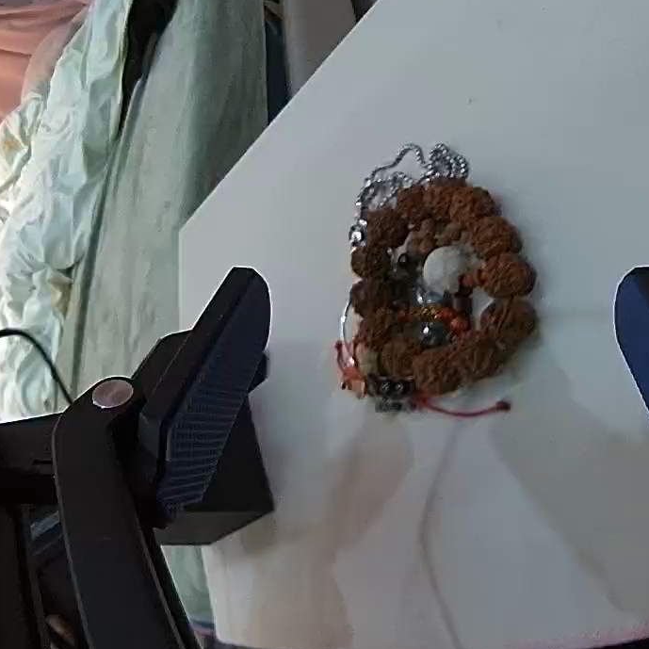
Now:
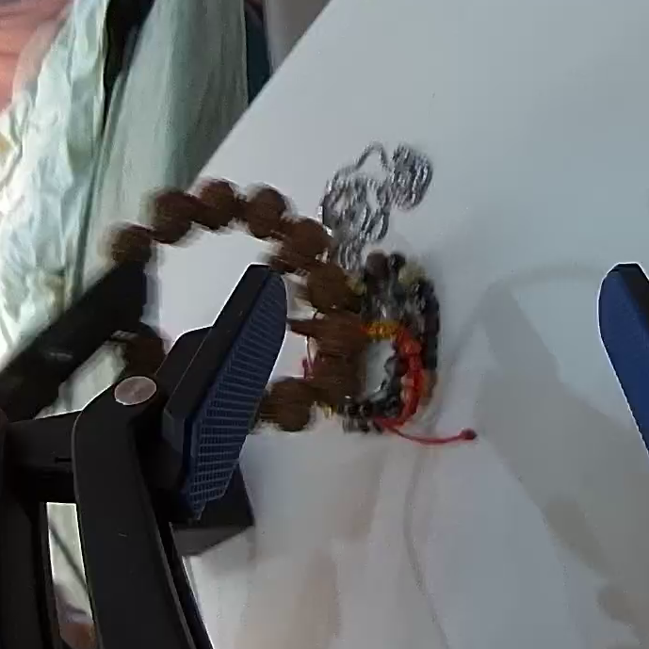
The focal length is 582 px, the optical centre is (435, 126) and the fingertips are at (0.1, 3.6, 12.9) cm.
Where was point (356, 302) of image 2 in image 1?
[392, 288]
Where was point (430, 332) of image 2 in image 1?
[465, 313]
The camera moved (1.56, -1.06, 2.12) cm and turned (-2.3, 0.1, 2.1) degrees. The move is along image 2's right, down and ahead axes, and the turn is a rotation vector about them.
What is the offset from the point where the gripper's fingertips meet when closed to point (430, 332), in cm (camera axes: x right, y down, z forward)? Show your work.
Same point in image 1: (465, 313)
Lens distortion: small
With the camera's turn undone = (465, 313) rotated by (2.3, -0.1, -2.1) degrees = (470, 286)
Parallax in y = 286 − 332 = -46 px
Pixels from centre = 286 − 126 = 160 px
Depth = (focal length × move down − pixels from centre × move ahead) ÷ parallax = (582 × (-1.06) − 160 × 2.12) ÷ (-46) = (-616.92 − 339.2) ÷ (-46) = -956.12 ÷ (-46) = 20.8 cm
Right of the camera ≈ -0.2 cm
Down from the camera ≈ 7.7 cm
Offset = (right, down, depth) − fingertips = (-0.2, 7.7, 20.8) − (0.1, 3.6, 12.9) = (-0.3, 4.1, 7.9) cm
Between the fingers? no
